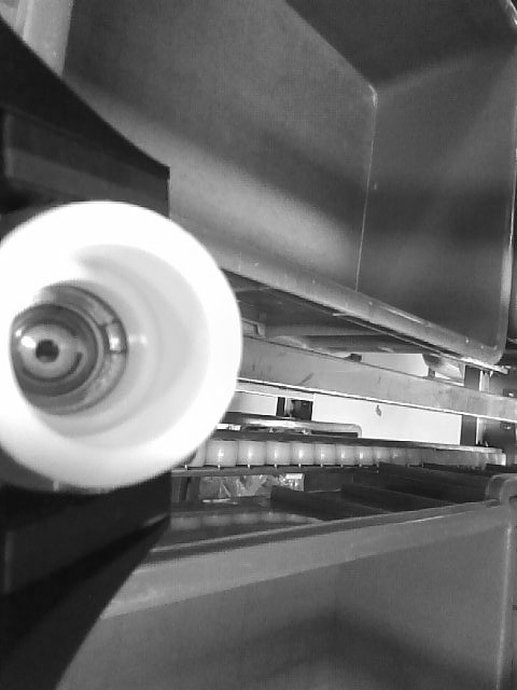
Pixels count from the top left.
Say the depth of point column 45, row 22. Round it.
18 cm, roughly.
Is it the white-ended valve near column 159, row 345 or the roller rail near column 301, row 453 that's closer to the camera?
The white-ended valve, it seems.
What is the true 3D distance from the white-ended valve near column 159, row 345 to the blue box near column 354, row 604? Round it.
It comes to 51 cm.
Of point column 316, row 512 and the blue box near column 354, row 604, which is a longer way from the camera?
The blue box near column 354, row 604 is farther.
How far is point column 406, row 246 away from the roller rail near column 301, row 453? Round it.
They're about 25 cm apart.
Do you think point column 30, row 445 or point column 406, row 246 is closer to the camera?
That's point column 30, row 445.
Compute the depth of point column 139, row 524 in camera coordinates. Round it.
Around 10 cm.
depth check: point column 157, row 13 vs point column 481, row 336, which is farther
Point column 481, row 336, it's more distant.
